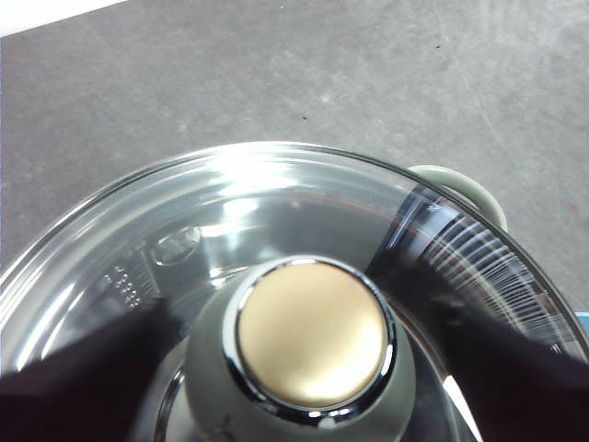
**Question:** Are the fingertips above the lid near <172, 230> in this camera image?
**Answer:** No.

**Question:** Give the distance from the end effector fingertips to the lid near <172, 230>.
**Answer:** The gap is 3.7 inches.

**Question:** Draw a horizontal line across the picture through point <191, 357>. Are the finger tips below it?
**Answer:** No.

